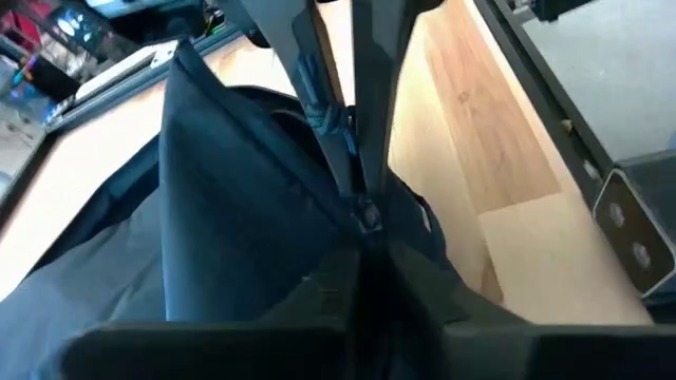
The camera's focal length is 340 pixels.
What distance is the surface at x=585, y=120 from the camera at? I need it in m. Format: JSON
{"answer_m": 0.202}
is the surface at x=334, y=114 closer than 0.2 metres to the camera
Format: JSON
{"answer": true}
As seen in the photo, which lies farther from the camera: the surface at x=515, y=24 or the surface at x=362, y=74? Format: JSON
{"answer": "surface at x=515, y=24"}
What's the range from the camera to the surface at x=156, y=342? I need it in m. Format: JSON
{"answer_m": 0.034}
Please verify whether the lens is less than 7 metres from the surface at x=15, y=128. Format: JSON
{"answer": true}
What's the depth to the surface at x=38, y=182? I need it in m. Format: JSON
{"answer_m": 0.581}
Please give distance of the surface at x=38, y=182 from the surface at x=585, y=120. I need it in m. Format: JSON
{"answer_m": 0.767}
